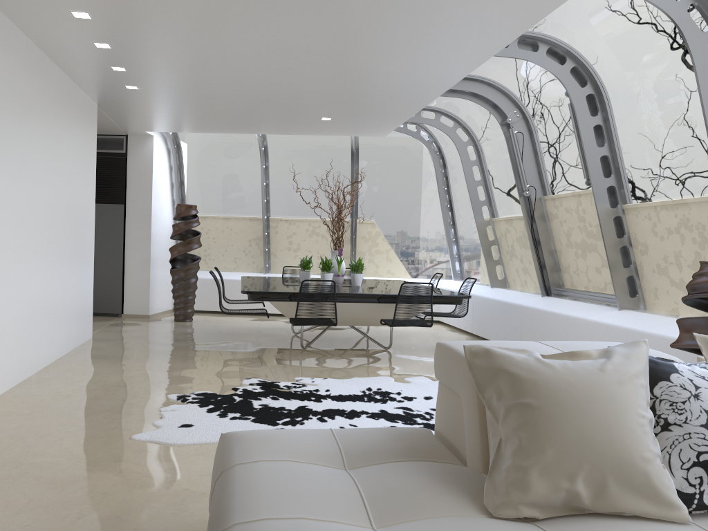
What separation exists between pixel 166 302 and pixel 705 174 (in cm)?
834

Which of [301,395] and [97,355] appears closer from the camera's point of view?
[301,395]

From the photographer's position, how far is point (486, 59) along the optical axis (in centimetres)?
528

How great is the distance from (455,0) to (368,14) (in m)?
0.64

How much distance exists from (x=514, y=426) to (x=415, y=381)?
3909 mm

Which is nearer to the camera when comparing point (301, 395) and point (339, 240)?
point (301, 395)

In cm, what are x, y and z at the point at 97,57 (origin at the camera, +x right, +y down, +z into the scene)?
(-236, -191, 564)

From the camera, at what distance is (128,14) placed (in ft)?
14.9

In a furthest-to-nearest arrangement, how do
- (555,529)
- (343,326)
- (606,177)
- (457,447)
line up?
(343,326) → (606,177) → (457,447) → (555,529)

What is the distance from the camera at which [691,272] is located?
16.9 ft

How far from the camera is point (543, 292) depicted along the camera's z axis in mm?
7421

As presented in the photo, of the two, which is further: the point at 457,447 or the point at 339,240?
the point at 339,240

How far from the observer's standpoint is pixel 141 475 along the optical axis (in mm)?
3226

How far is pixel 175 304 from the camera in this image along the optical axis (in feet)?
31.1

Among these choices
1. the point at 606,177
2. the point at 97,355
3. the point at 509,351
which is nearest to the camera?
the point at 509,351

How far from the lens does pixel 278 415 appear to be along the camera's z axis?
174 inches

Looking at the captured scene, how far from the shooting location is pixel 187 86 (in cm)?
655

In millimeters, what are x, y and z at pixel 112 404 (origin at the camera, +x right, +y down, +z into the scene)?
(-1815, 1041, 4606)

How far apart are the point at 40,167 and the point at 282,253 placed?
5692mm

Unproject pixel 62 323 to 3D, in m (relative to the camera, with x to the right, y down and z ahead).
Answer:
(-3.03, 0.61, 6.38)

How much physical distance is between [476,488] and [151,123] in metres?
7.96

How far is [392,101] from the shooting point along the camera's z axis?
6904mm

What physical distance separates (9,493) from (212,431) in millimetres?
1272
